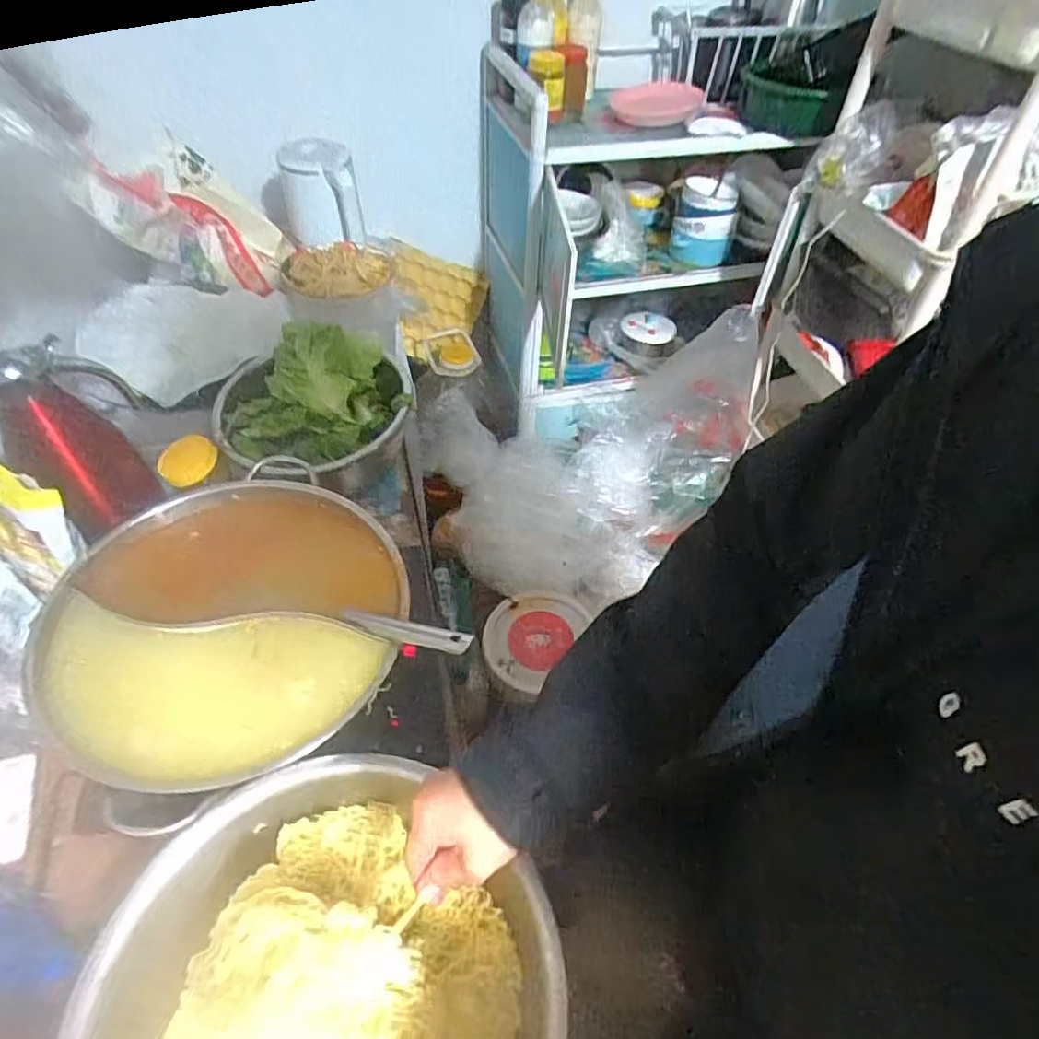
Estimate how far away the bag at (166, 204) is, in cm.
100.9
